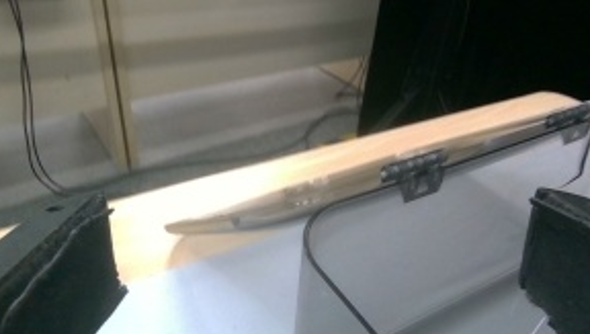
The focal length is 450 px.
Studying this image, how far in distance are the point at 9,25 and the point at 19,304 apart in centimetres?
122.9

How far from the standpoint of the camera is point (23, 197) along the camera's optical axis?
51.31 inches

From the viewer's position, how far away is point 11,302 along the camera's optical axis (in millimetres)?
59

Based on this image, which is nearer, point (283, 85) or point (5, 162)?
point (5, 162)

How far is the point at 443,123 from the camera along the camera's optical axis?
47.5 centimetres

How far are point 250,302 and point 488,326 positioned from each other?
123mm

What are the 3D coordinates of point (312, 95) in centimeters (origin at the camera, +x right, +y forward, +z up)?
(7.7, 205.0, 32.6)

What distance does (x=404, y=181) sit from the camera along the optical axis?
168mm

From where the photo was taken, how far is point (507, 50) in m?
1.28

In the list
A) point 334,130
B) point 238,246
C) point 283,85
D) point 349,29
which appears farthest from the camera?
point 283,85

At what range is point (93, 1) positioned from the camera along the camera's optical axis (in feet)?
3.70

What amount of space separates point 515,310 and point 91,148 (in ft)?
5.07

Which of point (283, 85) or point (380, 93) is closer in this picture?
point (380, 93)

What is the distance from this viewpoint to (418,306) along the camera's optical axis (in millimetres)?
235

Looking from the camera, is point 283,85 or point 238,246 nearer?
point 238,246

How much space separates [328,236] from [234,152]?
1.50 metres

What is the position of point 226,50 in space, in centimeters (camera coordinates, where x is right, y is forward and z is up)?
(-22.4, 144.6, 37.8)

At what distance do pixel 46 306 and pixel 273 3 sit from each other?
1.49 metres

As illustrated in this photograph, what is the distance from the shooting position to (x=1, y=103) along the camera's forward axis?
1119mm

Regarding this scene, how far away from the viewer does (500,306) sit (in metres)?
0.24

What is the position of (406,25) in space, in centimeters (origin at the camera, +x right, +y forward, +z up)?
(32.0, 130.9, 40.6)

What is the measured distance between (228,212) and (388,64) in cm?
115.1

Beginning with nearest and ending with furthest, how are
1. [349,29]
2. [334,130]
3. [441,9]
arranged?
[441,9]
[349,29]
[334,130]
